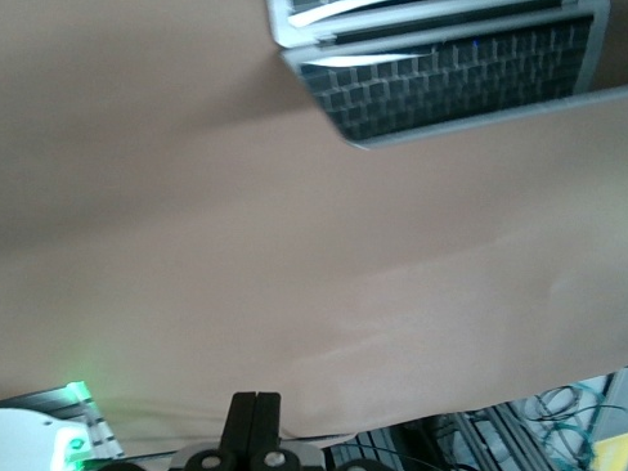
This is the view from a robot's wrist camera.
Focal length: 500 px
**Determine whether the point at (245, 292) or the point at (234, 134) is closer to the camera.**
point at (234, 134)

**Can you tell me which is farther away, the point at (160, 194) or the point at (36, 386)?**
point at (36, 386)

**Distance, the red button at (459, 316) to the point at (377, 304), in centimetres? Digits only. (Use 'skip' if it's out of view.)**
skip

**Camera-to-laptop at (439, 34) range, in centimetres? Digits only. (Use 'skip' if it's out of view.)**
43.2

